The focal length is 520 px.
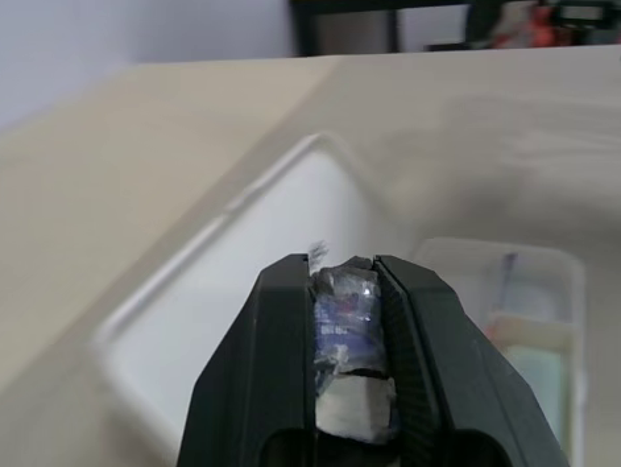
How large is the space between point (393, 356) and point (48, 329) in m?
0.27

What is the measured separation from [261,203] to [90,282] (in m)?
0.16

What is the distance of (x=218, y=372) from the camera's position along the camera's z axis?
6.6 centimetres

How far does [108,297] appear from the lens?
1.017 feet

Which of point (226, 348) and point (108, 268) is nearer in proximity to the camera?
point (226, 348)

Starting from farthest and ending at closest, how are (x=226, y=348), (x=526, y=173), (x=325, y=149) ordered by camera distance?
(x=526, y=173) > (x=325, y=149) > (x=226, y=348)

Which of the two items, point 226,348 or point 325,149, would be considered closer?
point 226,348

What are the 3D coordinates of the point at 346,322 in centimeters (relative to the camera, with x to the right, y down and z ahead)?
(0.6, 1.4, 8.2)

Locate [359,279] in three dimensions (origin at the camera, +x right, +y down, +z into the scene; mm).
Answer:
(8, 8, 90)

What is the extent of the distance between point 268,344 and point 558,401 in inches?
7.01

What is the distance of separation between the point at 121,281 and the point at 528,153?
1.024 feet

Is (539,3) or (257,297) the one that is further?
(539,3)

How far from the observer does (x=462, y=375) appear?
6.3 centimetres

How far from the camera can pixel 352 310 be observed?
8.4 cm

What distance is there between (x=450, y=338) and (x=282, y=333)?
0.073 feet

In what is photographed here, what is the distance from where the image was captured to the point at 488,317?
25.0cm

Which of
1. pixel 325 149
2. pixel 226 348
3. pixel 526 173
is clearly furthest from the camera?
pixel 526 173

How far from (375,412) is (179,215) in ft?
1.09

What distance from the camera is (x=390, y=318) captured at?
80 mm

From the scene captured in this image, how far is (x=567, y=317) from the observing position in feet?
0.79

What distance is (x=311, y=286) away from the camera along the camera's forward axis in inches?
3.37

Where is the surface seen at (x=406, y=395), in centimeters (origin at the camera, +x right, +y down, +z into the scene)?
(1.3, 2.1, 6.8)

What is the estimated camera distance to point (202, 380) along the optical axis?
0.217ft
